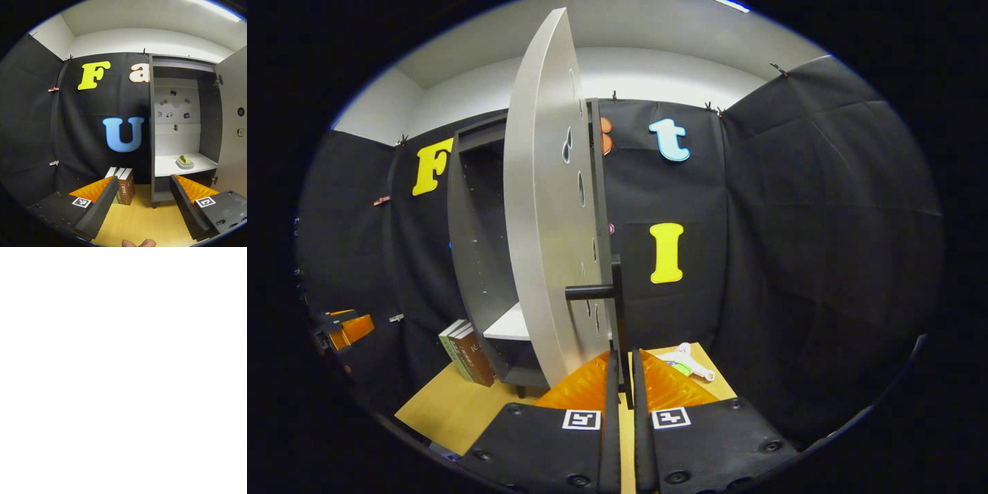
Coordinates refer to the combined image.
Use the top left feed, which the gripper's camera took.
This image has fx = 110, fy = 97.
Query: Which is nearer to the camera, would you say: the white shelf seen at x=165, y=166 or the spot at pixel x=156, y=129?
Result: the white shelf seen at x=165, y=166
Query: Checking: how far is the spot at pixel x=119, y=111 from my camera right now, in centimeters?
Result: 89.9 cm
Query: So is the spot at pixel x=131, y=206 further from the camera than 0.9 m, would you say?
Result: nope
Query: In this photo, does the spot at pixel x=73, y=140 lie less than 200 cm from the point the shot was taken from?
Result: yep
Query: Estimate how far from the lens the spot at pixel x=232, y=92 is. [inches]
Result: 10.8 in
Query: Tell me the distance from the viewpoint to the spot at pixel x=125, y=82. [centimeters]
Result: 90.4 cm
